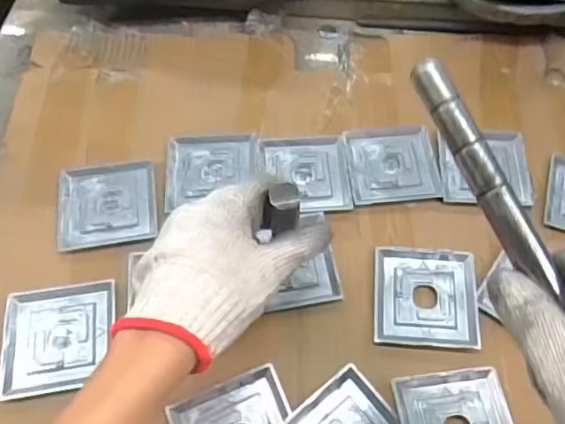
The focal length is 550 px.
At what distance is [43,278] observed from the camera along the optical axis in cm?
50.1

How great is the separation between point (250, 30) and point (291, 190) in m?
0.327

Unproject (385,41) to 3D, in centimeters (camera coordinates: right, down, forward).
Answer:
(12.4, -20.6, 65.4)

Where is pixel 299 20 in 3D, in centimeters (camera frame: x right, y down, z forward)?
(2.1, -23.2, 66.3)

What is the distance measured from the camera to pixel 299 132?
0.582m

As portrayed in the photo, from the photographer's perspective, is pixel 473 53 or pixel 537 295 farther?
pixel 473 53

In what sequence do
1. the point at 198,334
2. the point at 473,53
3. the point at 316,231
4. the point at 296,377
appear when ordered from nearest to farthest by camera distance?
the point at 198,334
the point at 316,231
the point at 296,377
the point at 473,53

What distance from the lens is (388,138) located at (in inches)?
22.50

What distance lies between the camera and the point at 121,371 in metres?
0.326

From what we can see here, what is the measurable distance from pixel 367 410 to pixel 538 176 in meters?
0.301

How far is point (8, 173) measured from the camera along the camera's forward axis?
0.556m

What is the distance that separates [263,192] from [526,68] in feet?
1.344

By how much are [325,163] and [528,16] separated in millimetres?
299

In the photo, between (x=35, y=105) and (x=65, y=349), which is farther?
(x=35, y=105)

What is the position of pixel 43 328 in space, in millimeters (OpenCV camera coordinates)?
(-202, 99, 478)

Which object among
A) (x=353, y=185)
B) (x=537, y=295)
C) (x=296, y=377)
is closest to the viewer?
(x=537, y=295)

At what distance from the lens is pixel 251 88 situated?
1.999 feet

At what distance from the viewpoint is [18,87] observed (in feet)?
2.015

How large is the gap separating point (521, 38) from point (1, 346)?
0.635 m

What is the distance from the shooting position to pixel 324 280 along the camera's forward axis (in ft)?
1.629

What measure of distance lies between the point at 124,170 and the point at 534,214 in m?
0.409

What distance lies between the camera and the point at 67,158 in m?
0.564
